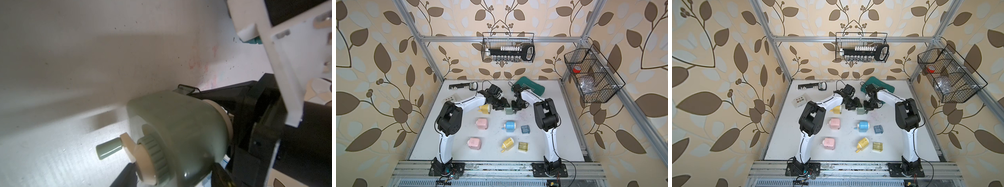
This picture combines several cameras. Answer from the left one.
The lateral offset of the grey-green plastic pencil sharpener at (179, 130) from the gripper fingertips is 0.4 centimeters to the right.
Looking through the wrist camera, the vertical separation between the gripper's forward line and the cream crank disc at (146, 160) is 1.8 centimeters up.
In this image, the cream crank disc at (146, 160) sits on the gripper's left.
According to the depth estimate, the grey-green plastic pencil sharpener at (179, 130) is 8.5 centimeters from the camera.
